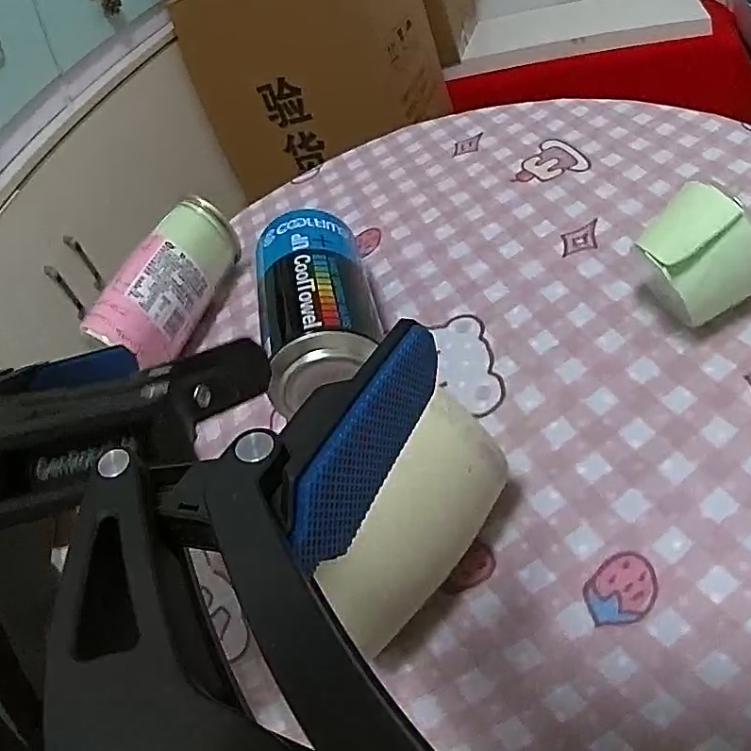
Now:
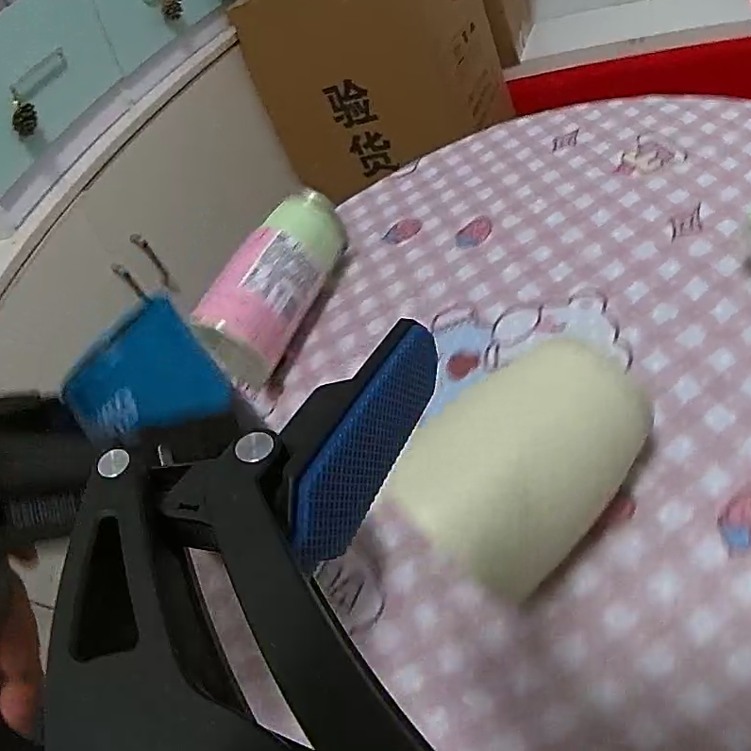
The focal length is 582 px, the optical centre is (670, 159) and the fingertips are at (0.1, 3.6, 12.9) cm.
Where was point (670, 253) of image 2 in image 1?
[558, 273]
